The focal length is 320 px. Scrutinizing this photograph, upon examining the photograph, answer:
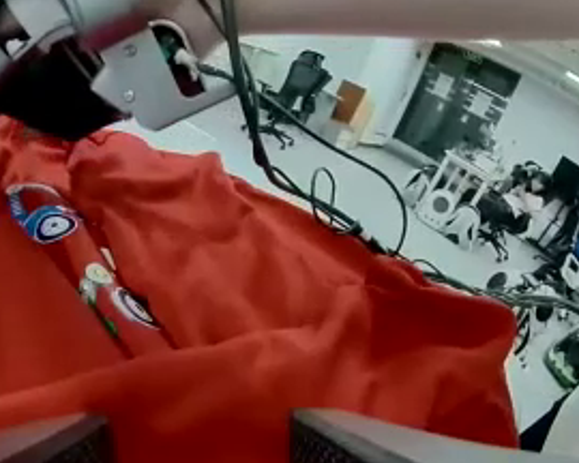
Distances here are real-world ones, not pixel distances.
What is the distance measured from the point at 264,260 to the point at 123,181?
11.6 centimetres

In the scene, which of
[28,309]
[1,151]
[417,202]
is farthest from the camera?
[417,202]

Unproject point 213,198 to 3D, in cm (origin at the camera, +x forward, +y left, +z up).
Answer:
(24.6, 5.8, 2.6)

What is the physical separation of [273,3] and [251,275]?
0.153m

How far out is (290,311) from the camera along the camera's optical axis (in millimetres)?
186

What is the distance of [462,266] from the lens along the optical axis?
2.988 m

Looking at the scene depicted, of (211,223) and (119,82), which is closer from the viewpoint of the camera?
(119,82)

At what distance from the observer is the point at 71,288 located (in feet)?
0.429

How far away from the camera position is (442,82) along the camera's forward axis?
6.575m

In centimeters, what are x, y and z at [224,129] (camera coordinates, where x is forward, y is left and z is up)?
(366.3, 73.2, 120.6)

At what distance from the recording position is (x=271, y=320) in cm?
17.7

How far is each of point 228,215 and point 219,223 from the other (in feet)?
0.047

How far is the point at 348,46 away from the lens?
496.2 centimetres

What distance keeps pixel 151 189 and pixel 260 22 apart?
5.29 inches

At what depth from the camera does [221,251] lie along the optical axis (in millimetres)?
204

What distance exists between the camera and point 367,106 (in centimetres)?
530.4

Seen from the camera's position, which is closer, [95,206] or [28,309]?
[28,309]

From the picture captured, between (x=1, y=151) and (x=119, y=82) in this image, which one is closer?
(x=119, y=82)

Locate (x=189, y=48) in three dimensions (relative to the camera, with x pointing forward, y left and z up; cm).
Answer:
(14.8, 4.7, 9.5)

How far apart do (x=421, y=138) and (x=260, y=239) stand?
25.031 ft

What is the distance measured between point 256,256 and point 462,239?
370.7 cm

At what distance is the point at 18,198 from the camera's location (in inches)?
6.02

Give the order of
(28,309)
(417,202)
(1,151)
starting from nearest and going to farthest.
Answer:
(28,309) → (1,151) → (417,202)
